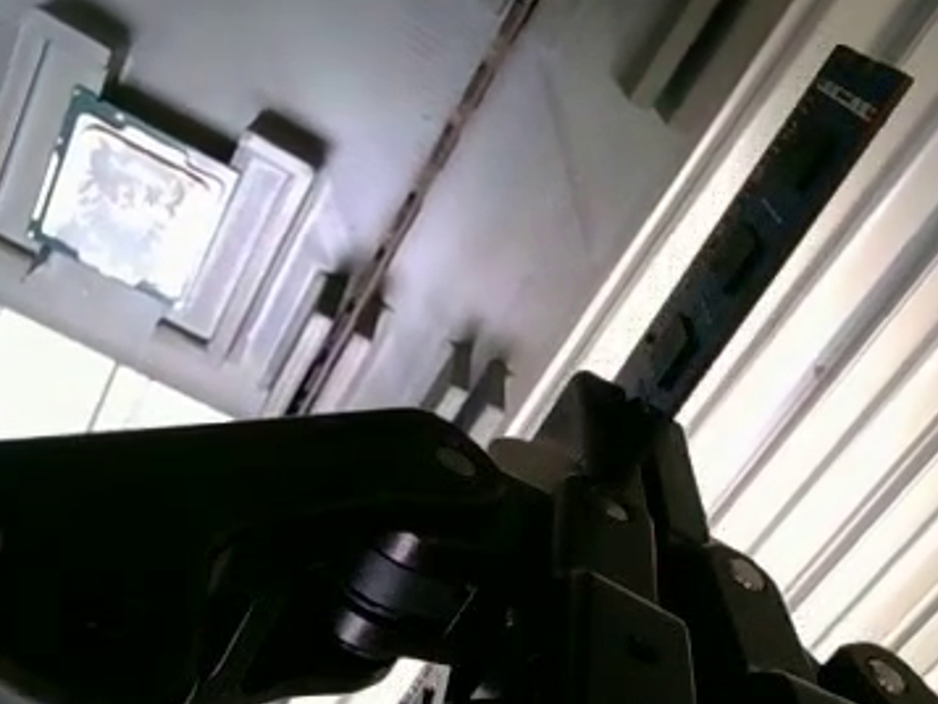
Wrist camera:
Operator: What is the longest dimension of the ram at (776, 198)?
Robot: 2.2 inches
